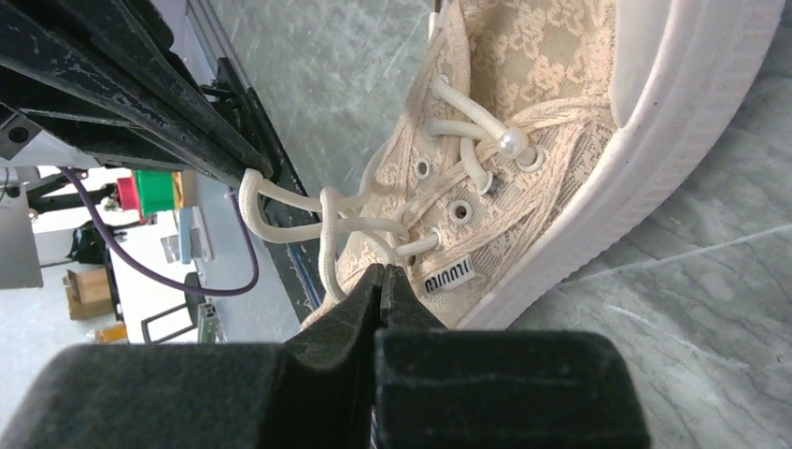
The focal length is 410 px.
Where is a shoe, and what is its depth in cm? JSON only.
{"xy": [586, 98], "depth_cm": 10.8}
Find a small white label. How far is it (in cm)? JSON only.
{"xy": [458, 273], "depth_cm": 14.3}
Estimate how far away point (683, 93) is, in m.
0.10
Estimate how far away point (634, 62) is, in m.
0.10
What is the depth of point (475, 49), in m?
0.15
